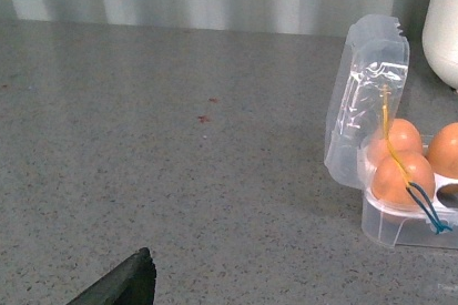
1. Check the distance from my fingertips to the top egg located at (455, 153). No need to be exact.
0.25 m.
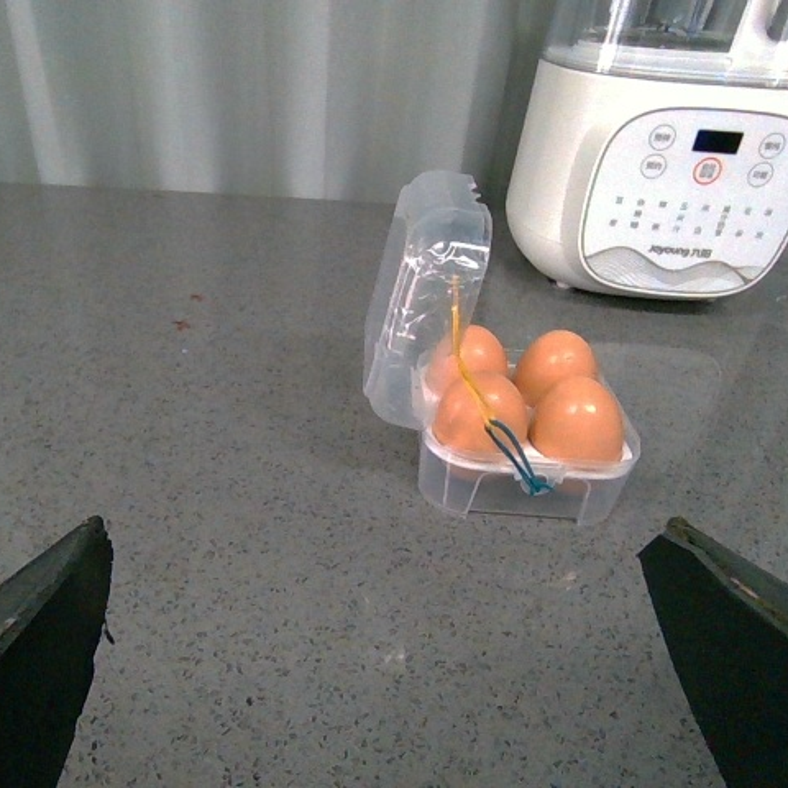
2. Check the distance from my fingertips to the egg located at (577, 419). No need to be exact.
0.22 m.
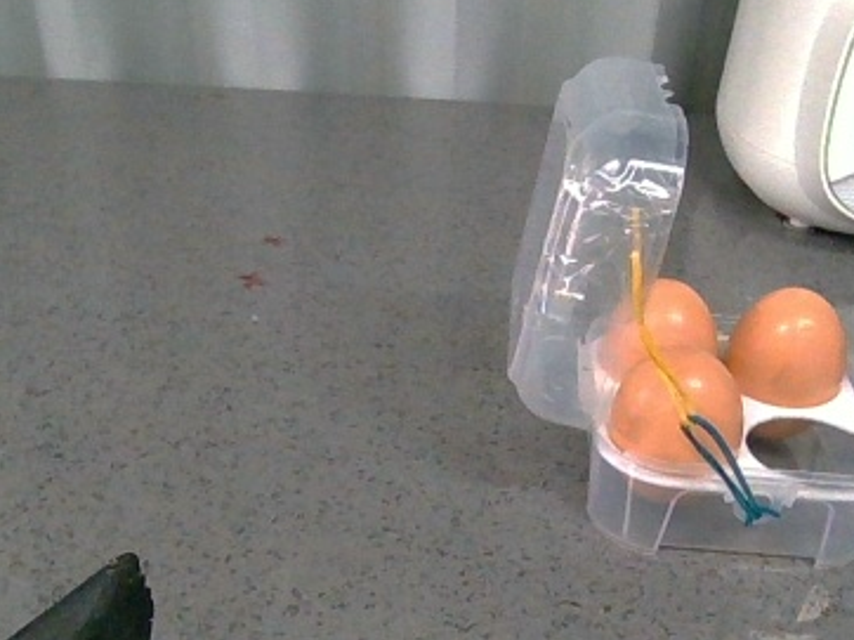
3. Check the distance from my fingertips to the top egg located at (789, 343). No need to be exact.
0.25 m.
